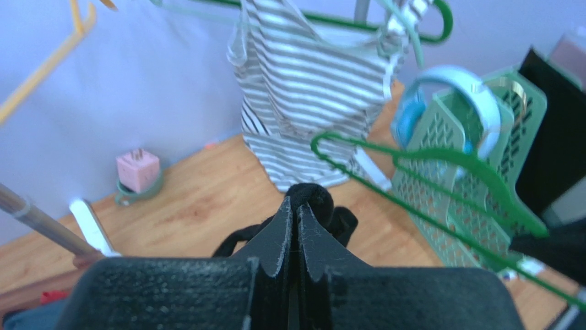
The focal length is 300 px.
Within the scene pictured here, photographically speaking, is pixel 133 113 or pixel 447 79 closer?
pixel 447 79

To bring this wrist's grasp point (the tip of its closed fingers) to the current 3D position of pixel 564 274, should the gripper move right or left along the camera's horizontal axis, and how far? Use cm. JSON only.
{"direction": "right", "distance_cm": 28.8}

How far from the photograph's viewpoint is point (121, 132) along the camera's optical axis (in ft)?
1.941

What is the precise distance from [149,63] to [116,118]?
0.128m

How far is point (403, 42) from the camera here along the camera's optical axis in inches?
17.46

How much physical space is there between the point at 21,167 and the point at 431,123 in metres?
0.715

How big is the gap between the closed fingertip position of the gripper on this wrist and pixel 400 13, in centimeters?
35.9

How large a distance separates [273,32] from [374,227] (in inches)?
16.75

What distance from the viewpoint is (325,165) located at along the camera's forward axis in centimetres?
69.8

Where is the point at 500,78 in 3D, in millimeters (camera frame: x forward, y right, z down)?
(496, 343, -151)

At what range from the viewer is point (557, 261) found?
1.035ft

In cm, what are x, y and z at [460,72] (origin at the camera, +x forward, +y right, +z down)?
(46.6, 25.8, -15.1)

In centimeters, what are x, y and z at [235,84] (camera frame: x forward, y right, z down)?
(68.1, -14.1, -19.2)

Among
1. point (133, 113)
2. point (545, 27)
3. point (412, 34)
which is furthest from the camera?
point (545, 27)

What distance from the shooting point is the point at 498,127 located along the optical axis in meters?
0.448

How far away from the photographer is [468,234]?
60.8 centimetres

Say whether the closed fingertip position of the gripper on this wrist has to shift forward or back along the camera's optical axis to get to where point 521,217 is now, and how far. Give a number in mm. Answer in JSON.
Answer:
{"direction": "forward", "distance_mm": 173}

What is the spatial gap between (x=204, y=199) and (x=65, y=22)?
0.391m

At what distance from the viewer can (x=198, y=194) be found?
0.674m

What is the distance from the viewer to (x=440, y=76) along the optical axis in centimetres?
47.4

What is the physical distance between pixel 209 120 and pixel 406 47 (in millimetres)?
459

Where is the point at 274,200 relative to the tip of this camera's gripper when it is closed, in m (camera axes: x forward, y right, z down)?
(0.515, -0.050, 0.054)

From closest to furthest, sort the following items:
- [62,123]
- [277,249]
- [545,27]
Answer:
[277,249]
[62,123]
[545,27]

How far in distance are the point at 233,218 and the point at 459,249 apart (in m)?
0.442

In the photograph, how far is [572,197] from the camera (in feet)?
1.577

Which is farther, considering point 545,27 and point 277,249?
point 545,27

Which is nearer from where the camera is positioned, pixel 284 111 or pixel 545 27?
pixel 284 111
